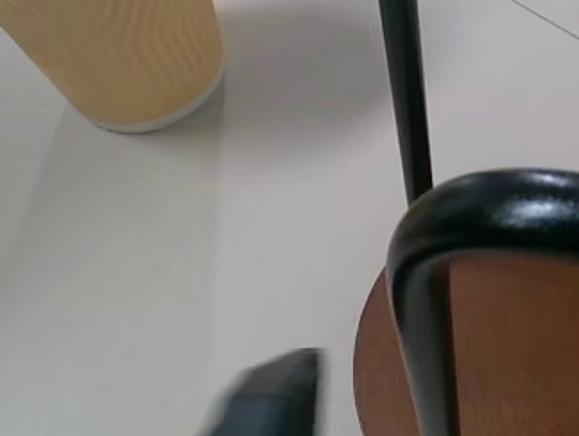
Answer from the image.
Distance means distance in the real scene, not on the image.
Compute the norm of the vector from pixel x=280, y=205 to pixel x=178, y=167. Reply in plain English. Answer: roughly 0.038 m
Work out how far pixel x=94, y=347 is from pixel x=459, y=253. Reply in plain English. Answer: About 0.159 m apart.
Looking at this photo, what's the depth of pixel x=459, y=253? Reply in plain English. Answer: Pixel x=459, y=253 sits about 0.065 m away.
